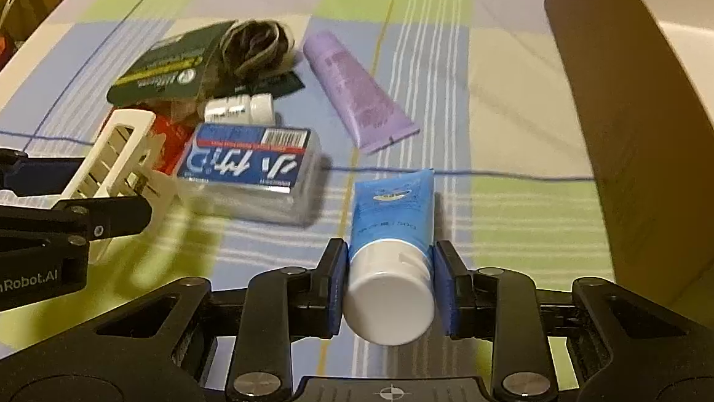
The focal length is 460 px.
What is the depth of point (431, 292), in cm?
11.3
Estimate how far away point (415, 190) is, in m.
0.165
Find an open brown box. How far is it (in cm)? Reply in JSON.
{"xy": [670, 109], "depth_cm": 18.4}
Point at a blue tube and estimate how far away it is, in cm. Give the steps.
Position in the image: (393, 239)
Endpoints: (349, 257), (432, 257)
Size in the image = 432 - 349 = 83 px
Real size ≈ 2.4 cm
Distance = focal length · real size / size in the image = 460 · 2.4 / 83 = 13.3 cm
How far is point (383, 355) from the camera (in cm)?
20.9
